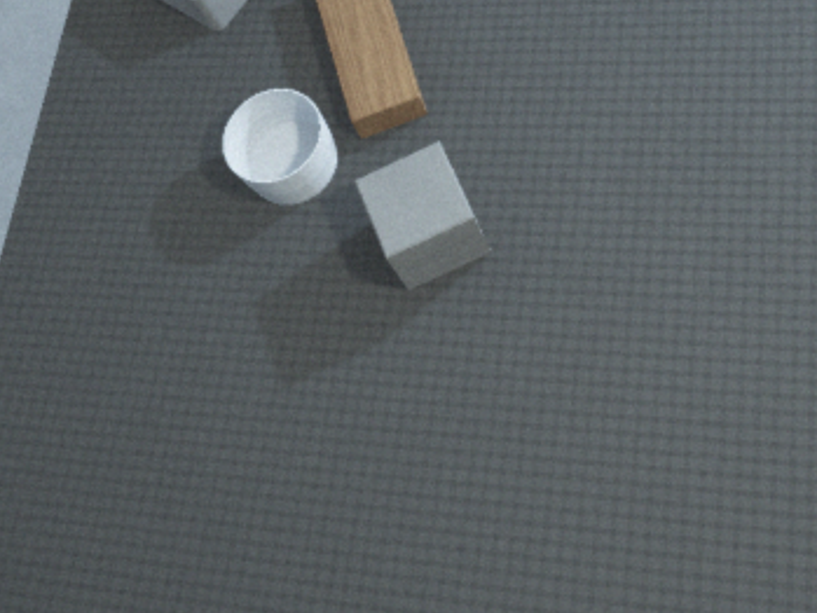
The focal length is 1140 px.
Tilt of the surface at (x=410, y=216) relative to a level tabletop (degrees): 0
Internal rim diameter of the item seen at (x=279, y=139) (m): 0.06
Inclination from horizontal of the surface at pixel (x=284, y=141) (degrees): 0
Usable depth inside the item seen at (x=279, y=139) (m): 0.04
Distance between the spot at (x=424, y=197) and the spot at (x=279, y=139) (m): 0.15
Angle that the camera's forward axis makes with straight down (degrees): 24
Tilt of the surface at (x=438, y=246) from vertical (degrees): 1
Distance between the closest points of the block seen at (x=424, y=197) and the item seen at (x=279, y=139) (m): 0.04
